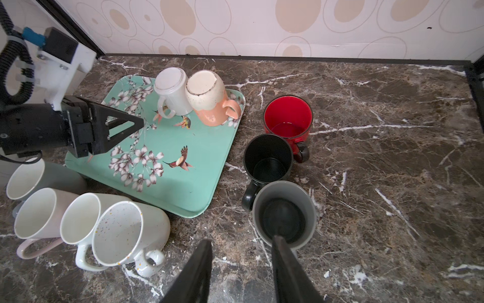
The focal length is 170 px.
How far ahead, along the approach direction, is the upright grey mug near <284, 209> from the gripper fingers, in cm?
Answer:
17
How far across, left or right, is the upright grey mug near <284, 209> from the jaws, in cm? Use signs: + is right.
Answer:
8
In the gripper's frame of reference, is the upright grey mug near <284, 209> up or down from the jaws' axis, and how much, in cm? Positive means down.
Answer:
15
